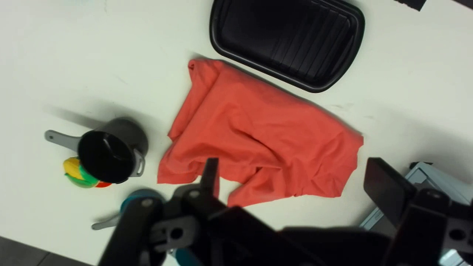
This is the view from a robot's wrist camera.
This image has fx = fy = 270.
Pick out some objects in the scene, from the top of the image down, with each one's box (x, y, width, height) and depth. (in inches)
- black baking tray: [210, 0, 155, 93], 19.0 in
- red cloth: [157, 60, 206, 146], 22.1 in
- black cooking pot: [45, 118, 103, 65], 23.6 in

